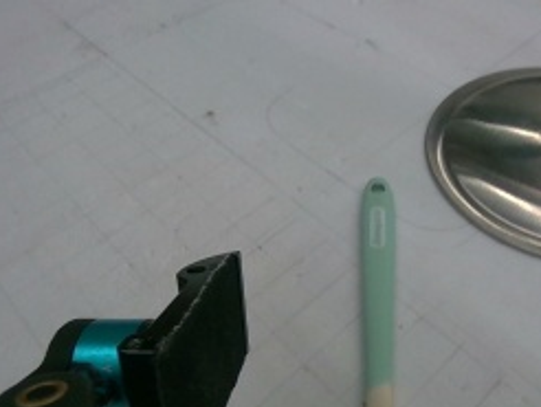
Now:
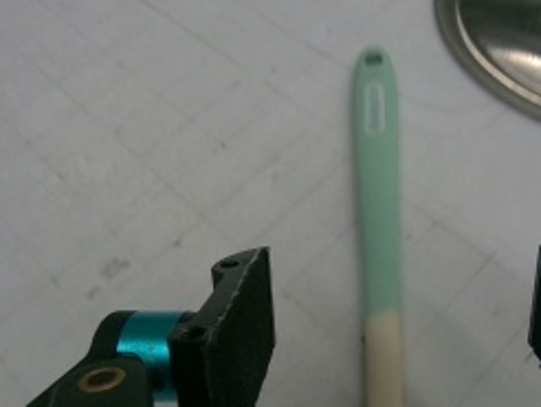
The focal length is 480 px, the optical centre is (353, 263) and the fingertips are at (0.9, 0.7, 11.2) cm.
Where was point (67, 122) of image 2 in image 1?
[136, 221]
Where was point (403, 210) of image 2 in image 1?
[397, 307]
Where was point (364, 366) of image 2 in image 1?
out of view
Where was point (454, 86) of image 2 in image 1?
[437, 211]
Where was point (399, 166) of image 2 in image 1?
[395, 272]
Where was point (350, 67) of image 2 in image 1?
[360, 191]
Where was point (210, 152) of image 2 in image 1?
[249, 252]
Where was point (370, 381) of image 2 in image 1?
out of view
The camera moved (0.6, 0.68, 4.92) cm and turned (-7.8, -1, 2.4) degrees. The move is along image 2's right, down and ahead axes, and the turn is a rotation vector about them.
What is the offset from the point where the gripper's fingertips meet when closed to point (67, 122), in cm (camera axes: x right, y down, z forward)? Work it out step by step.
Same point in image 1: (136, 221)
Lens distortion: small
Without the rotation = (136, 221) rotated by (7.8, 1, -2.4) degrees = (139, 164)
Disparity in x = 139 − 67 = 72 px
Pixels from centre = 139 − 353 = -214 px
Depth = (focal length × move right − pixels from centre × move ahead) / disparity = (480 × 0.6 − (-214) × 4.92) / 72 = (288 − (-1052.88)) / 72 = 1340.88 / 72 = 18.6 cm
Right of the camera = (x − centre x) × depth / focal length = (67 − 353) × 18.6 / 480 = -11.1 cm
Down from the camera = (y − centre y) × depth / focal length = (122 − 263) × 18.6 / 480 = -5.5 cm
Offset = (right, down, depth) − fingertips = (-11.1, -5.5, 18.6) − (0.9, 0.7, 11.2) = (-12.0, -6.2, 7.4) cm
Would the fingertips close on that exact spot? no
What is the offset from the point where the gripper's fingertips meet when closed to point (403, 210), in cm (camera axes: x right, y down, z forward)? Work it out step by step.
Same point in image 1: (397, 307)
Lens distortion: small
Without the rotation = (397, 307) rotated by (7.8, 1, -2.4) degrees = (406, 240)
Disparity in y = 240 − 210 = 30 px
Pixels from centre = 240 − 263 = -23 px
Depth = (focal length × move down − pixels from centre × move ahead) / disparity = (480 × 0.68 − (-23) × 4.92) / 30 = (326.4 − (-113.16)) / 30 = 439.56 / 30 = 14.7 cm
Right of the camera = (x − centre x) × depth / focal length = (403 − 353) × 14.7 / 480 = 1.5 cm
Down from the camera = (y − centre y) × depth / focal length = (210 − 263) × 14.7 / 480 = -1.6 cm
Offset = (right, down, depth) − fingertips = (1.5, -1.6, 14.7) − (0.9, 0.7, 11.2) = (0.6, -2.3, 3.5) cm
Would the fingertips close on that exact spot? no
